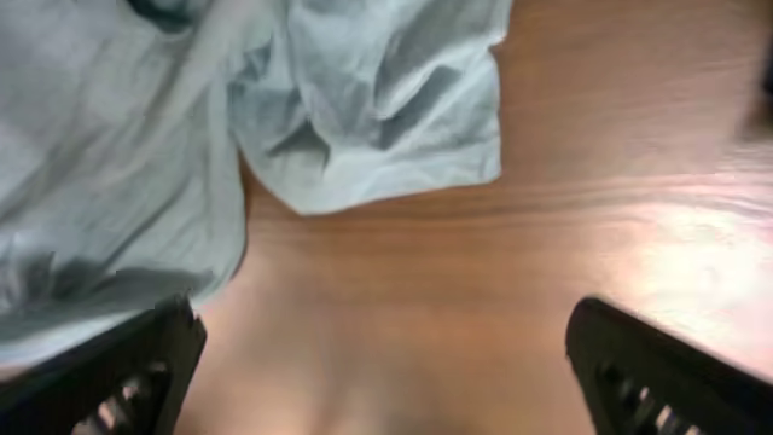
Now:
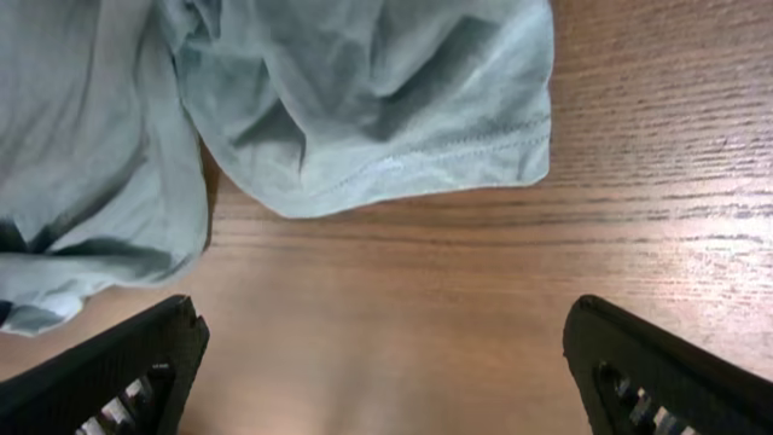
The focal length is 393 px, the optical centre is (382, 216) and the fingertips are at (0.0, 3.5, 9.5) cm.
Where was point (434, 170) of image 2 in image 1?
[419, 172]
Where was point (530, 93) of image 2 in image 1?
[485, 117]
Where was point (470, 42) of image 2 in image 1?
[443, 84]
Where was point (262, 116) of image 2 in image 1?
[292, 133]
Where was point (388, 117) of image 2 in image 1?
[388, 133]
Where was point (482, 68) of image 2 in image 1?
[452, 100]
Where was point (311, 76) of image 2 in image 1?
[334, 105]
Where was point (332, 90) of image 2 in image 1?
[348, 114]
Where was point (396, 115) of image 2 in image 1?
[394, 132]
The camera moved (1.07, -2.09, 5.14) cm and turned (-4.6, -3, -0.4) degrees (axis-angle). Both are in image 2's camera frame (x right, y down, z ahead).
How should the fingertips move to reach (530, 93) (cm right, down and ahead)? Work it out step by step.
Match in image 1: (485, 117)
Lens distortion: small
Corrected for the turn = (485, 117) rotated by (4.6, 3, 0.4) degrees = (511, 82)
Parallax in x = 511 − 530 = -19 px
Pixels from centre = 511 − 382 = 129 px
Depth = (focal length × move right − pixels from centre × move ahead) / parallax = (393 × 1.07 − 129 × 5.14) / (-19) = (420.51 − 663.06) / (-19) = -242.55 / (-19) = 12.8 cm
Right of the camera = (x − centre x) × depth / focal length = (530 − 382) × 12.8 / 393 = 4.8 cm
Down from the camera = (y − centre y) × depth / focal length = (93 − 216) × 12.8 / 393 = -4.0 cm
From the fingertips = (right, down, depth) − fingertips = (4.8, -4.0, 12.8) − (0.0, 3.5, 9.5) = (4.8, -7.5, 3.3) cm
Is that point where the fingertips would close? no
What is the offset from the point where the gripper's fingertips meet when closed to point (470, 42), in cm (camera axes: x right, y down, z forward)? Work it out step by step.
Match in image 1: (443, 84)
Lens distortion: small
Corrected for the turn = (443, 84) rotated by (4.6, 3, 0.4) degrees = (468, 47)
Parallax in y = 47 − 42 = 5 px, too small to triangulate
Depth by eye ≈ 11.8 cm
Right of the camera = (x − centre x) × depth / focal length = (470 − 382) × 11.8 / 393 = 2.6 cm
Down from the camera = (y − centre y) × depth / focal length = (42 − 216) × 11.8 / 393 = -5.2 cm
From the fingertips = (right, down, depth) − fingertips = (2.6, -5.2, 11.8) − (0.0, 3.5, 9.5) = (2.6, -8.7, 2.3) cm
Is that point where the fingertips would close? no
